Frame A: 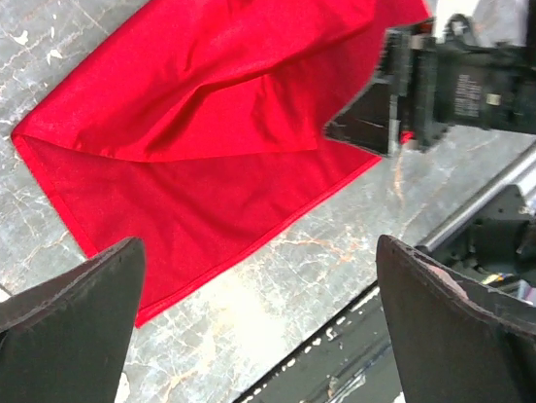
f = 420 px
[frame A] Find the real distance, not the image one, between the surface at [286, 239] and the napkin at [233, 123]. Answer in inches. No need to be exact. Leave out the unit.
5

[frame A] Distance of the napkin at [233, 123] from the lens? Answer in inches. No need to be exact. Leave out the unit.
15

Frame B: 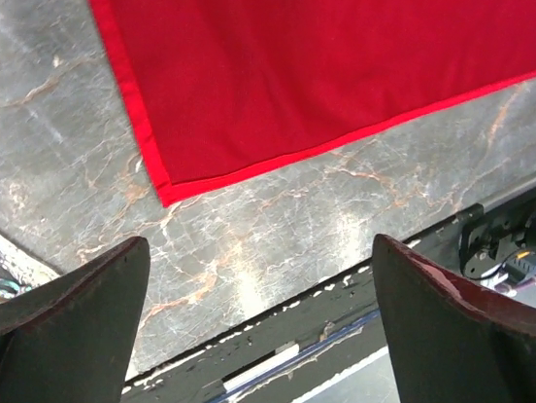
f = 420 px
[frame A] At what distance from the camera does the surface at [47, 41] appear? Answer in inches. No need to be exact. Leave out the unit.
13

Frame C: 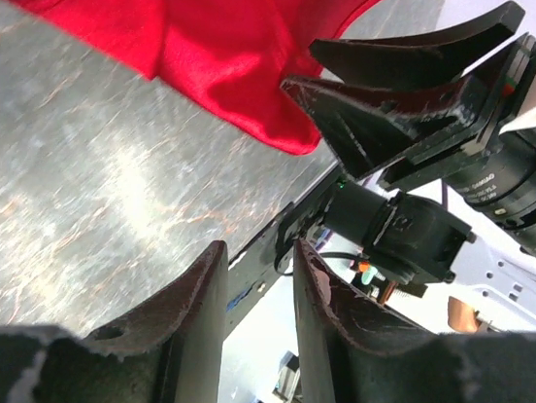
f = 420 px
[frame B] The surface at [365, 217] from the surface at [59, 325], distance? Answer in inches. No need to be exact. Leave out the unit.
11

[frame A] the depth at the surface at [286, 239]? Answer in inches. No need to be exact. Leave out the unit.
16

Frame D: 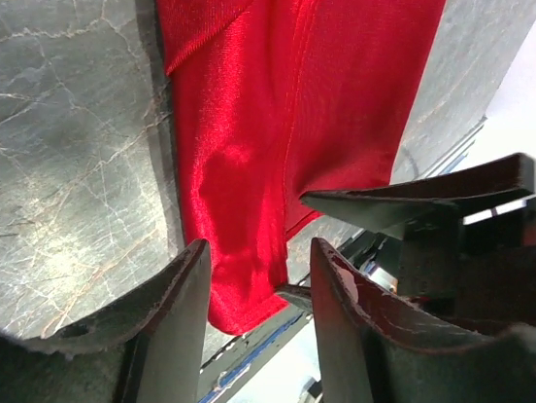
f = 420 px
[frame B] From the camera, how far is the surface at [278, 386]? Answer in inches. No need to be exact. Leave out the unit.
15

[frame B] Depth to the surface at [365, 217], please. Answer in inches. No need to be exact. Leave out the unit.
13

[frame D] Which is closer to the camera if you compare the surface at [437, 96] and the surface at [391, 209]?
surface at [391, 209]

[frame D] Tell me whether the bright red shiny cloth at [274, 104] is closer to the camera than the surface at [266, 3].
No.

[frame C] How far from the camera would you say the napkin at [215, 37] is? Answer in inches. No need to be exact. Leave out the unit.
8

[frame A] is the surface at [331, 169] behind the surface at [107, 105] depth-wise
Yes.

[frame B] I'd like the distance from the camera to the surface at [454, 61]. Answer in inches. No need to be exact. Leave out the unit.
12

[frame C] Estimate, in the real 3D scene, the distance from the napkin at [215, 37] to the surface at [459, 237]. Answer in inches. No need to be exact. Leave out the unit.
13

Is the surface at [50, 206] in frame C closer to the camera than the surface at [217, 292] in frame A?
Yes.

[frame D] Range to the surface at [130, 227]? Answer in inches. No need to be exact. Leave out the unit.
6

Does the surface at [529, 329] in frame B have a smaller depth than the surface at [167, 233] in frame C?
Yes.

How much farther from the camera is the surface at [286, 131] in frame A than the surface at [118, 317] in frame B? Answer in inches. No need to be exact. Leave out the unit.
12

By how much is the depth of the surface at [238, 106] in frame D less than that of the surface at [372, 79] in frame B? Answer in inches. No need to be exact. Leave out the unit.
5

